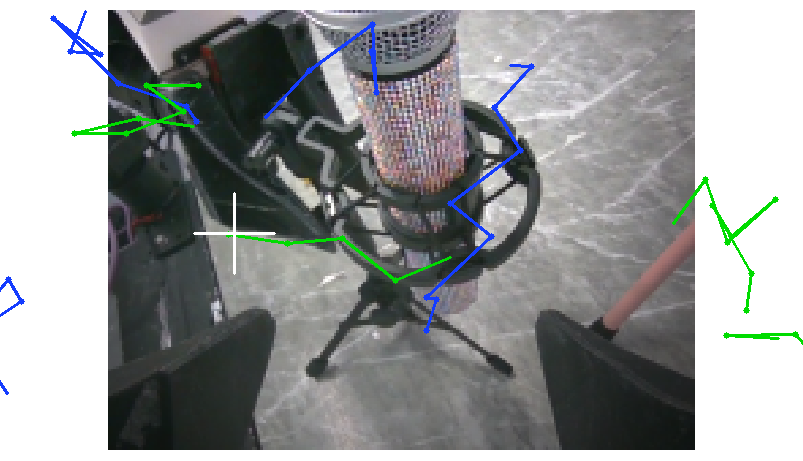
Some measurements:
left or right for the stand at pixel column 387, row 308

left

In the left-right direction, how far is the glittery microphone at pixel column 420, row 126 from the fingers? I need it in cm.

right by 0.6

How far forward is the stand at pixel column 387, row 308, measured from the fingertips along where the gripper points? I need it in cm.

12.9

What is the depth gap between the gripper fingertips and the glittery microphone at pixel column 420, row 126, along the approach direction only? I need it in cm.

5.2

